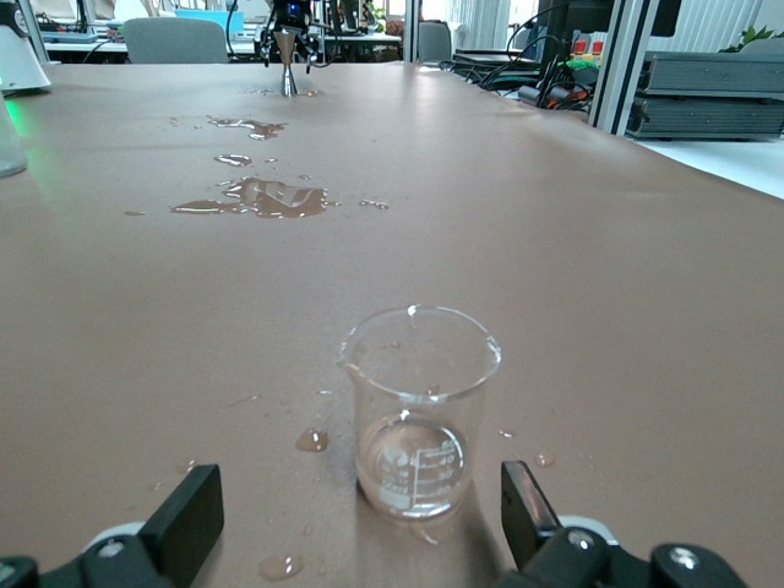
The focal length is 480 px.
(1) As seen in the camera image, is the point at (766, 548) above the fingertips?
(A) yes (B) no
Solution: (B)
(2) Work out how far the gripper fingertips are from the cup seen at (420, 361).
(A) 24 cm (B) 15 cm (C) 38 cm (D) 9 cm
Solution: (D)
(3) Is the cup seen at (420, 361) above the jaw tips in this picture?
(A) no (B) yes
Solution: (B)
